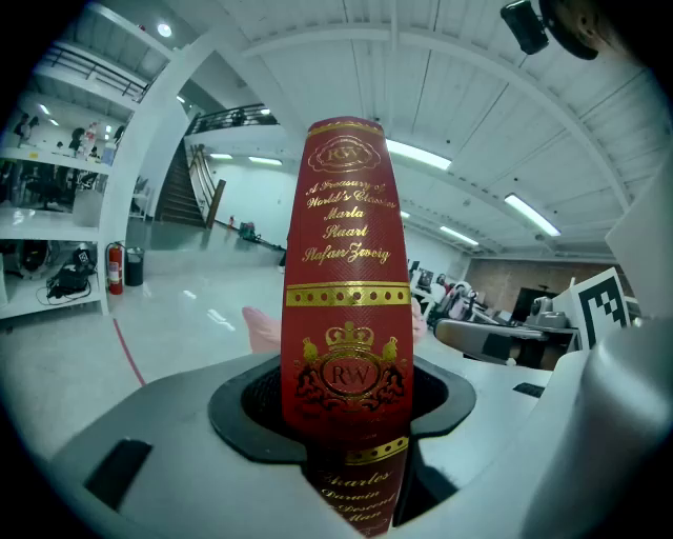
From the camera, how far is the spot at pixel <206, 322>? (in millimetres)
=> It's about 1085 millimetres away.
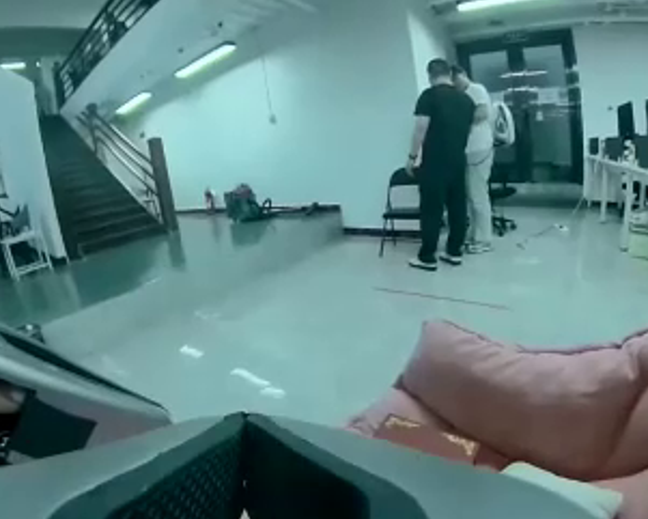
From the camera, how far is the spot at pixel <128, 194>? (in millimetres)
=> It's about 4082 millimetres away.
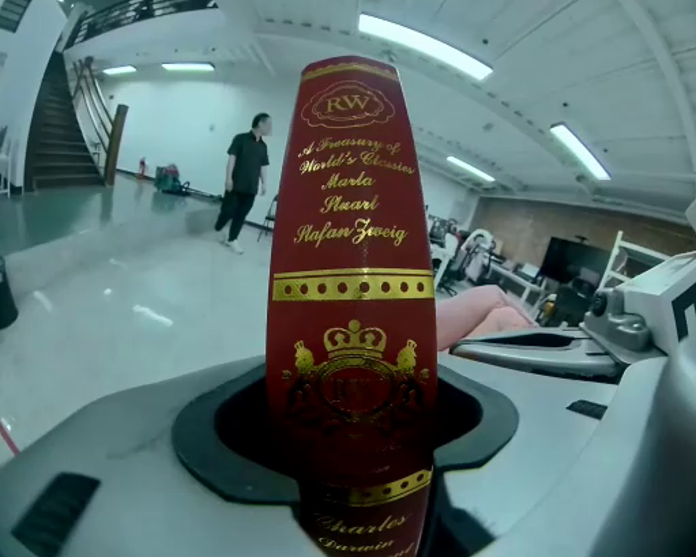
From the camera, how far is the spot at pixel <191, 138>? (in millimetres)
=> It's about 2591 millimetres away.
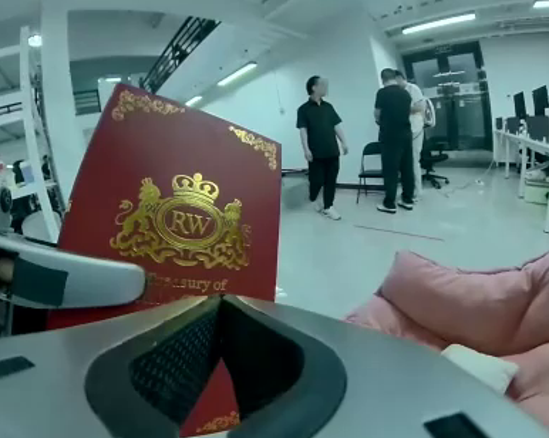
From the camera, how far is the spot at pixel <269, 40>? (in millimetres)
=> It's about 3115 millimetres away.
